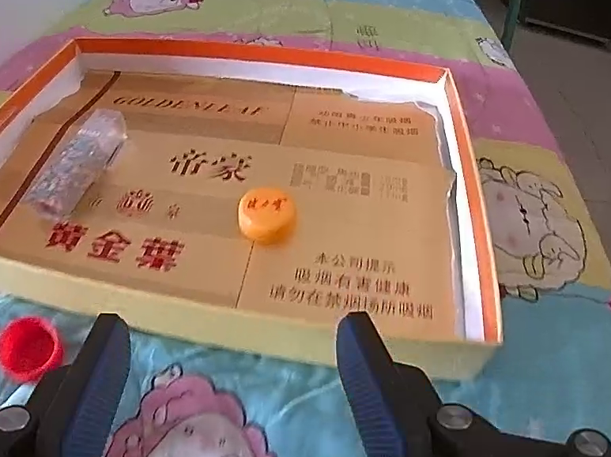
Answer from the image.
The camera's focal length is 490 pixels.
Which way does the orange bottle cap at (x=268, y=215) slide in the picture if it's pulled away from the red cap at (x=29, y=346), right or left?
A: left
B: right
B

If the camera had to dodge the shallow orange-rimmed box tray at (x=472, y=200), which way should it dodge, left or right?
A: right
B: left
B

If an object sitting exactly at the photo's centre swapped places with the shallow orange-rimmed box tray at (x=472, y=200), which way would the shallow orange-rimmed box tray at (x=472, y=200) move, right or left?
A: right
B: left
B

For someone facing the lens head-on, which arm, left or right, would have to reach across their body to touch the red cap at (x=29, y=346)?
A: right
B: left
B

